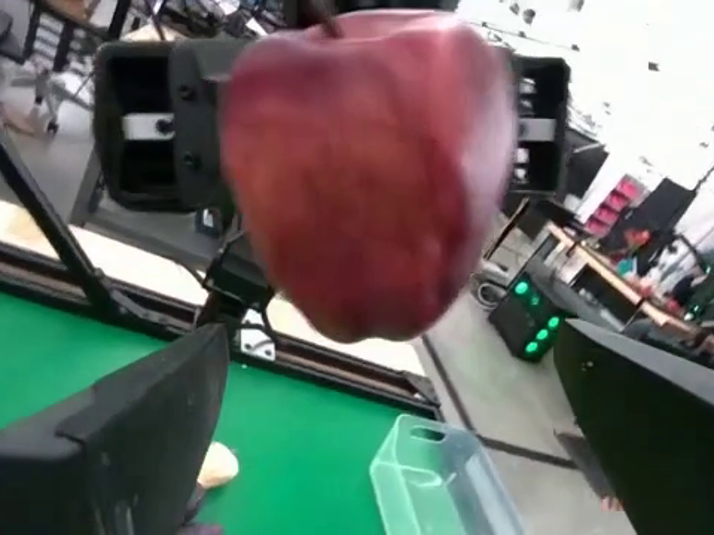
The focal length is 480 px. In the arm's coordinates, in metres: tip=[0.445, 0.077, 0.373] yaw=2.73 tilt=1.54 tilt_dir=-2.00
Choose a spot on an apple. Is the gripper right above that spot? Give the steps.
Apple: at (362, 165)
Going straight down, the gripper lands: below the image
Gap right in the image ≈ -0.025 m
Gap up in the image ≈ -0.007 m, after correcting for the viewing angle (in raw pixels, the point is above the landing spot)
Image right, in the arm's axes = (cos(yaw), sin(yaw)) = (cos(2.73), sin(2.73)) = (-0.916, 0.400)
Image up, in the arm's axes = (-sin(yaw), cos(yaw)) = (-0.400, -0.916)
Move = gap right * image right + gap up * image up = -0.025 * (-0.916, 0.400) + (-0.007) * (-0.400, -0.916) = (0.026, -0.004) m
Goal = tip + move = (0.445, 0.077) + (0.026, -0.004) = (0.471, 0.073) m
Distance to move = sqrt(0.026^2 + (-0.004)^2) = 0.026 m
Lined up (within 0.02 m)? 0.026 >= 0.02, so no
